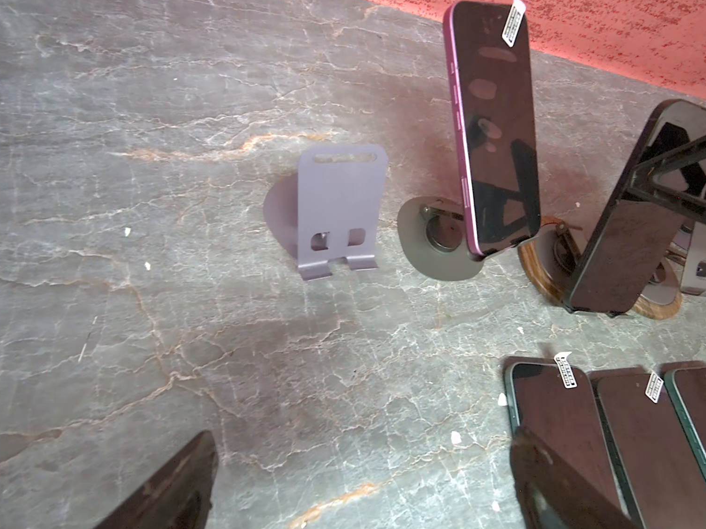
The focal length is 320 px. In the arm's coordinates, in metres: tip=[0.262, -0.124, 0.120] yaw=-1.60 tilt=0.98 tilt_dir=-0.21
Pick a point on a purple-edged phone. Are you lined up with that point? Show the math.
Purple-edged phone: pixel (490, 73)
Going straight down, the gripper lands at: (314, 448)
Offset right in the picture ≈ 0.085 m
Offset up in the picture ≈ 0.196 m
Picture right, in the arm's axes = (cos(yaw), sin(yaw)) = (cos(-1.60), sin(-1.60)) = (-0.029, -1.000)
Picture up, in the arm's axes = (-sin(yaw), cos(yaw)) = (1.000, -0.029)
Move = offset right · picture right + offset up · picture up = 0.085 · (-0.029, -1.000) + 0.196 · (1.000, -0.029) = (0.194, -0.091) m
New position = tip + move = (0.262, -0.124) + (0.194, -0.091) = (0.456, -0.215) m
Distance to move = √(0.194² + (-0.091)²) = 0.214 m
Lined up (within 0.02 m)? 0.214 ≥ 0.02, so no
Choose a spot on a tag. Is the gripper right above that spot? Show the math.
Tag: pixel (564, 368)
Going straight down, the gripper lands at: (314, 448)
Offset right in the picture ≈ 0.191 m
Offset up in the picture ≈ 0.049 m
Picture right, in the arm's axes = (cos(yaw), sin(yaw)) = (cos(-1.60), sin(-1.60)) = (-0.029, -1.000)
Picture up, in the arm's axes = (-sin(yaw), cos(yaw)) = (1.000, -0.029)
Move = offset right · picture right + offset up · picture up = 0.191 · (-0.029, -1.000) + 0.049 · (1.000, -0.029) = (0.043, -0.192) m
New position = tip + move = (0.262, -0.124) + (0.043, -0.192) = (0.305, -0.316) m
Distance to move = √(0.043² + (-0.192)²) = 0.197 m
Lined up (within 0.02 m)? 0.197 ≥ 0.02, so no
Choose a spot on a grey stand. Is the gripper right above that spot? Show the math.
Grey stand: pixel (321, 205)
Going straight down, the gripper lands at: (314, 448)
Offset right in the picture ≈ -0.010 m, ignoring height (the point only appears right of the landing spot because of the viewpoint)
Offset up in the picture ≈ 0.128 m
Picture right, in the arm's axes = (cos(yaw), sin(yaw)) = (cos(-1.60), sin(-1.60)) = (-0.029, -1.000)
Picture up, in the arm's axes = (-sin(yaw), cos(yaw)) = (1.000, -0.029)
Move = offset right · picture right + offset up · picture up = -0.010 · (-0.029, -1.000) + 0.128 · (1.000, -0.029) = (0.128, 0.006) m
New position = tip + move = (0.262, -0.124) + (0.128, 0.006) = (0.390, -0.118) m
Distance to move = √(0.128² + 0.006²) = 0.128 m
Lined up (within 0.02 m)? 0.128 ≥ 0.02, so no
